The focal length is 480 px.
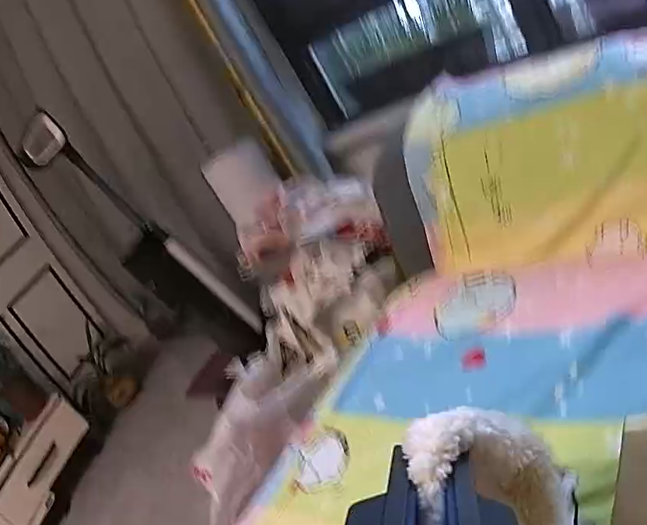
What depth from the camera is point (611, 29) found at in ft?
3.120

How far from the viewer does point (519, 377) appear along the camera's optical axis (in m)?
0.392

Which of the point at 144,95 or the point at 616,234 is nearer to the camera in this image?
the point at 616,234

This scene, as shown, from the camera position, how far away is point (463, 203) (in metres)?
0.588

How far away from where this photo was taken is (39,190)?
1.948 m

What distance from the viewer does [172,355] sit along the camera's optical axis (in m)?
2.202

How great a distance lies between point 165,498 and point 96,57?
1398 millimetres

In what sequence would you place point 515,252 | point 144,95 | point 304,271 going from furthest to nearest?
point 144,95, point 304,271, point 515,252

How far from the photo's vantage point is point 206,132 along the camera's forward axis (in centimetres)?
131.1

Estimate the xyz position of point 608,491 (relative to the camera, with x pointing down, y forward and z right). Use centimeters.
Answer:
(15.4, 25.4, 18.9)

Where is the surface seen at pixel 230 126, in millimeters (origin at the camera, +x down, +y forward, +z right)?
(-372, 1263, -264)

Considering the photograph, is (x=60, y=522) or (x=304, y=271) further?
(x=60, y=522)

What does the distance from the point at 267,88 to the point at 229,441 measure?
0.829m

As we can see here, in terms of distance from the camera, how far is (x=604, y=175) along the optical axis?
1.543 feet

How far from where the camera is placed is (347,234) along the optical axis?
72.9 centimetres

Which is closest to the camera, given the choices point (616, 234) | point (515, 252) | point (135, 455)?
point (616, 234)

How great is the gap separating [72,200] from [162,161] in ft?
2.518

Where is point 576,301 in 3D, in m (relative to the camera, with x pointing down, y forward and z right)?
(0.034, 0.429, 0.251)

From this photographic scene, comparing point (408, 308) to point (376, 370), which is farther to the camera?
point (408, 308)

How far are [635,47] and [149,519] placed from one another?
1.658 metres

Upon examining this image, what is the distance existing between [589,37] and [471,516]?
4.168 ft

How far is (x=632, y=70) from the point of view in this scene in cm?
44.5

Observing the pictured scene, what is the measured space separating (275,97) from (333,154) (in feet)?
0.784
